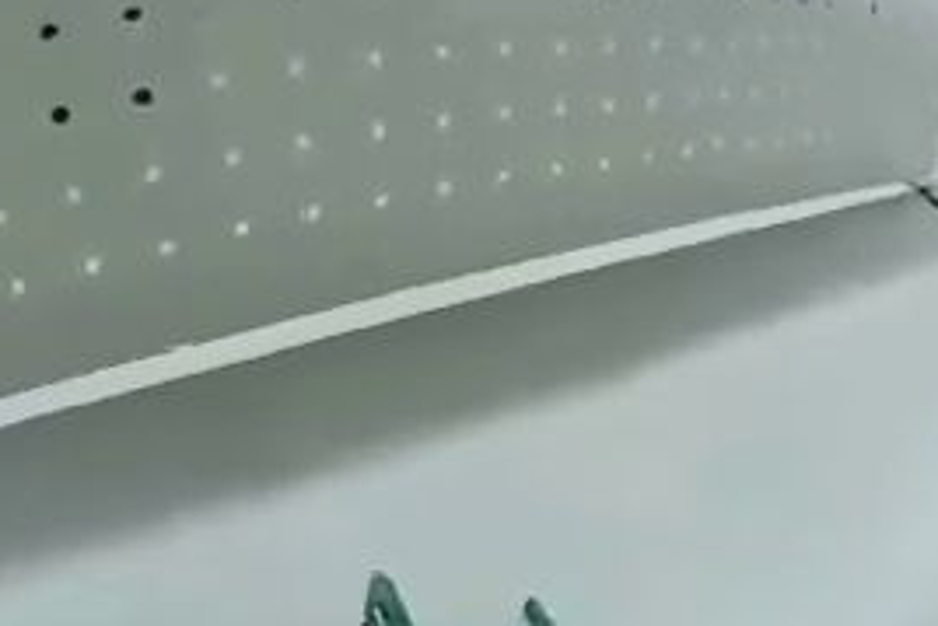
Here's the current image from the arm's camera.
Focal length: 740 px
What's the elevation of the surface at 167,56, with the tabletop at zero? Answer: approximately 11.2 cm
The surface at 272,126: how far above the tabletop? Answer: approximately 8.3 cm
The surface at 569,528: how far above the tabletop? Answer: approximately 0.0 cm
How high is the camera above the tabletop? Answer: approximately 14.6 cm
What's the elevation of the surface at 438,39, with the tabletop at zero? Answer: approximately 10.6 cm
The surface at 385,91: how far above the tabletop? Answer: approximately 8.9 cm
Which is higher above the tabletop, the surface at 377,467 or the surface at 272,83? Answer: the surface at 272,83
